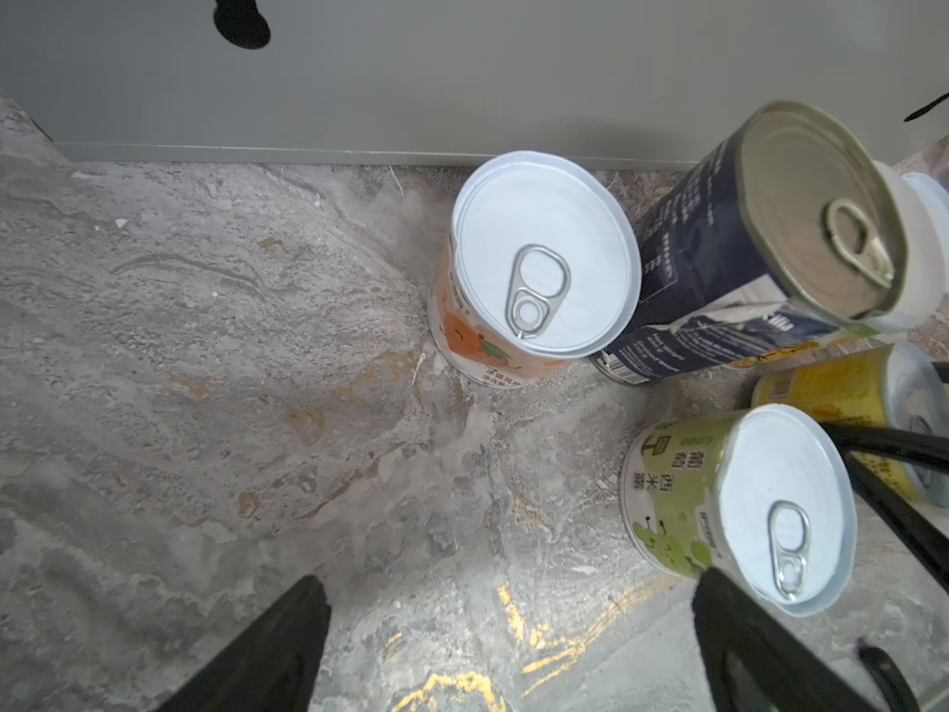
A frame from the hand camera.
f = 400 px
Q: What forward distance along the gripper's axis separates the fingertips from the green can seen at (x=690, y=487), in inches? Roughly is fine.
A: Along the gripper's pointing direction, the green can seen at (x=690, y=487) lies ahead of the fingertips by 2 inches.
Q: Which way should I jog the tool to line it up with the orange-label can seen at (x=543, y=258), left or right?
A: To grasp the orange-label can seen at (x=543, y=258), the jaws have to slide right.
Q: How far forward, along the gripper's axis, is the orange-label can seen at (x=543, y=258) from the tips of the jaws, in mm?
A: Ignoring sideways offset, the orange-label can seen at (x=543, y=258) is ahead of the fingertips along the approach axis by 84 millimeters.
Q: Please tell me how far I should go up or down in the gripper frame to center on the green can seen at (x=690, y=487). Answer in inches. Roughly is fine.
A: The TCP, moving up or down in the gripper's frame to center on the green can seen at (x=690, y=487), needs to go 1 inch down.
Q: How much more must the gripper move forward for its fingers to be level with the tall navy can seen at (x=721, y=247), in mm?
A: In the pointing direction, the distance still to close between the jaws and the tall navy can seen at (x=721, y=247) is 67 millimeters.
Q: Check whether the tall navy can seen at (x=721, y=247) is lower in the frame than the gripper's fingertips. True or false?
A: False.
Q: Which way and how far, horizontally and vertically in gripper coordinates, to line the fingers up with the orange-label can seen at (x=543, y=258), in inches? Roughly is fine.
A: To center the orange-label can seen at (x=543, y=258) on the tool axis, the gripper moves 1 inch right and 2 inches up.
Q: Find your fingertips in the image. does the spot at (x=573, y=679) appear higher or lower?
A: In the image, the spot at (x=573, y=679) appears lower than the fingertips.
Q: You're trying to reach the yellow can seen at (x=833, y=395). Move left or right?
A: The side of the gripper that the yellow can seen at (x=833, y=395) is on is the right.
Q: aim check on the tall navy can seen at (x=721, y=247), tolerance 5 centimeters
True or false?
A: False
